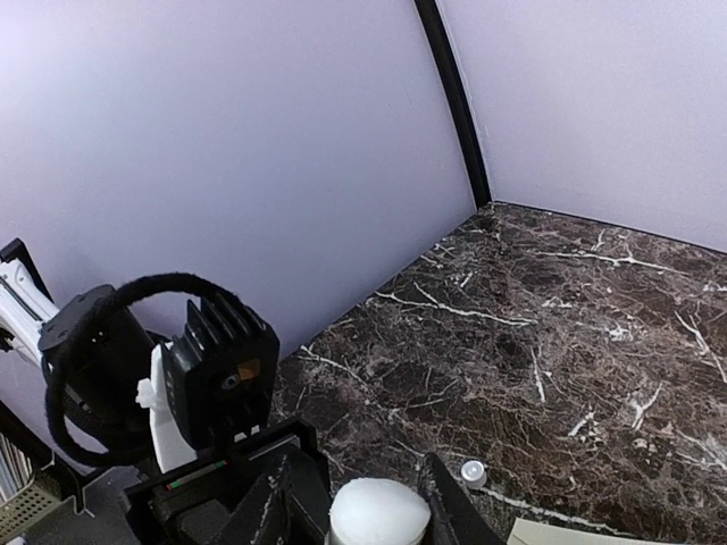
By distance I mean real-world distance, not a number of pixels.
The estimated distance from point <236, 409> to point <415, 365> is sixteen inches.
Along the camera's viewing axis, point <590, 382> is fifteen inches out.
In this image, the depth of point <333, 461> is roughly seventeen inches.
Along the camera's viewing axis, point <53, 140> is fifteen inches out.
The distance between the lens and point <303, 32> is twenty-two inches.
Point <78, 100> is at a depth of sixteen inches.
